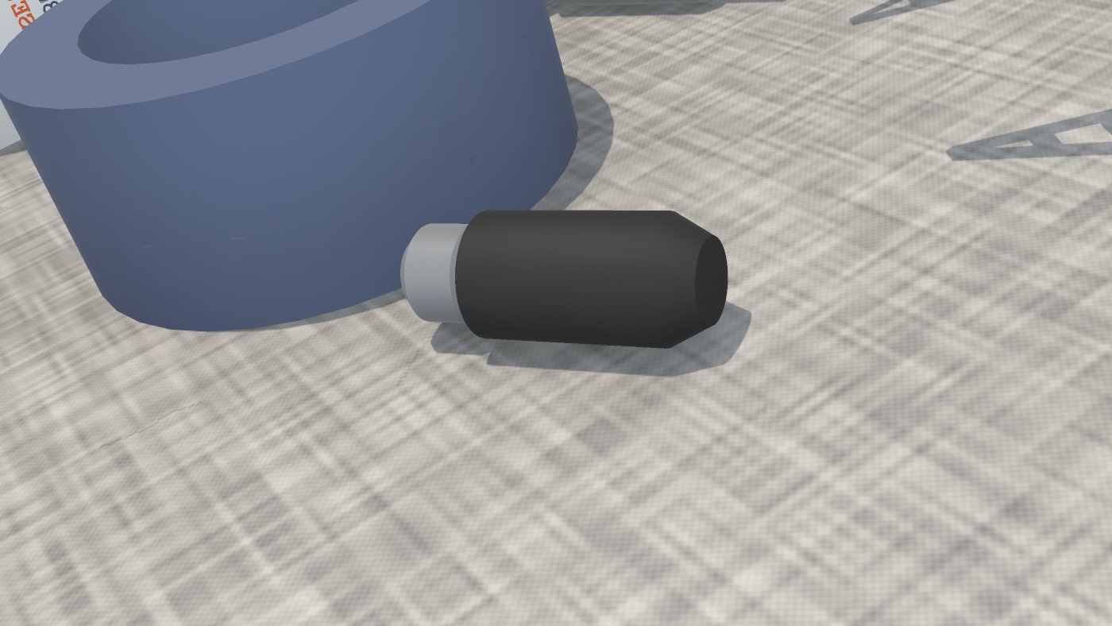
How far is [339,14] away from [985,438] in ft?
0.439

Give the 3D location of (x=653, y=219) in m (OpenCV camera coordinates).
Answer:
(0.015, -0.014, 0.204)

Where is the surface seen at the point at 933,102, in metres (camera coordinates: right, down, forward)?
(0.073, -0.041, 0.259)

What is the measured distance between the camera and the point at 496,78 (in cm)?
24.9

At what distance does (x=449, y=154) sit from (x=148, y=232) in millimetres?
57

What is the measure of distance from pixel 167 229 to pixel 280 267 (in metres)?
0.022

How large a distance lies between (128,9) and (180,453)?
116 mm

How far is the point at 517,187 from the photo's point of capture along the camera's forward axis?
0.850ft

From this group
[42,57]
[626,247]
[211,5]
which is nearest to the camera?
[626,247]

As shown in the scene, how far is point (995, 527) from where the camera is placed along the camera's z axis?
16.4 cm

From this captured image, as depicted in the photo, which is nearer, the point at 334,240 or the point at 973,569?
the point at 973,569

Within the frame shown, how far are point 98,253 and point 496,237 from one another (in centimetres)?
9.1

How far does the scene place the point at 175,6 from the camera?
0.300 metres

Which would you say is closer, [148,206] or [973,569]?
[973,569]

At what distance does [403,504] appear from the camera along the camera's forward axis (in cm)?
19.7

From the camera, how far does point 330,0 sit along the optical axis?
31.2 centimetres

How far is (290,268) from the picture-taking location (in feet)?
0.799

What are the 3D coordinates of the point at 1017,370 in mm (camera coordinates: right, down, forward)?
(65, 8, 188)

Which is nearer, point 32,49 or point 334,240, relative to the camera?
point 334,240

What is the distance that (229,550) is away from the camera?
0.649ft

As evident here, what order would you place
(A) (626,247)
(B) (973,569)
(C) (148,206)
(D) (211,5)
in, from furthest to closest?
1. (D) (211,5)
2. (C) (148,206)
3. (A) (626,247)
4. (B) (973,569)

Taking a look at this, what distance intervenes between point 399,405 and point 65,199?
8.6 cm

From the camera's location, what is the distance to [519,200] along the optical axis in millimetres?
260
